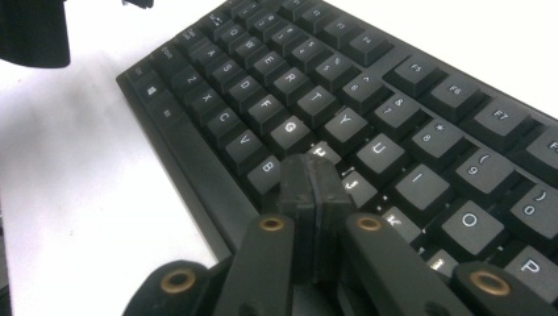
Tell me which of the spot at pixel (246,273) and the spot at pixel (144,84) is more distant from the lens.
The spot at pixel (144,84) is deeper.

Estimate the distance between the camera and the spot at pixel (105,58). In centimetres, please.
Roughly 22.2 cm.

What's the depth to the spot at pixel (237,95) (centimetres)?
I'd say 14.2 cm.

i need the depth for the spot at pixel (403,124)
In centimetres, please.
It's roughly 11.2 cm from the lens.

